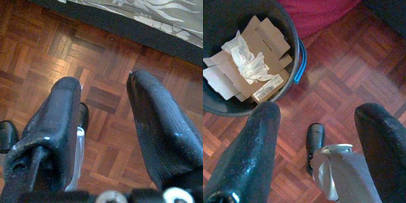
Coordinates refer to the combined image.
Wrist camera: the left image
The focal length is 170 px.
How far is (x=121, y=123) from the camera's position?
2.217ft

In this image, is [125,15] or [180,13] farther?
[125,15]

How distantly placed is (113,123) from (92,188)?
297mm

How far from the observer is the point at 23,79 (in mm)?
663

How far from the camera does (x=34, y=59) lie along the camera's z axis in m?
0.653

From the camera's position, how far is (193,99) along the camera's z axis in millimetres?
669

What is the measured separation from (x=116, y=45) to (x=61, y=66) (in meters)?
0.228

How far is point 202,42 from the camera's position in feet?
1.326

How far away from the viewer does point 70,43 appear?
643 mm

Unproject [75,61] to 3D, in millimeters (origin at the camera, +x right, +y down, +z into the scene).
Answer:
(-103, -156, 651)

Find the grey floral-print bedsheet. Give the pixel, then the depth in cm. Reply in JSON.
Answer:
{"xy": [171, 16], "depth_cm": 36.2}

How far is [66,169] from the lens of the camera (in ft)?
0.219

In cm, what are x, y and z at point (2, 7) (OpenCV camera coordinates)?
(-37.5, -35.4, 62.8)

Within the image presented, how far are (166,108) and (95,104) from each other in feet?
2.004

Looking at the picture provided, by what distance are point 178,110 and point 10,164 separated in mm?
66

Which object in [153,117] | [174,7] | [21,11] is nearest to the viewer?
[153,117]

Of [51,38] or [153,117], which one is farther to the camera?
[51,38]

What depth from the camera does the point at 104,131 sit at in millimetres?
683
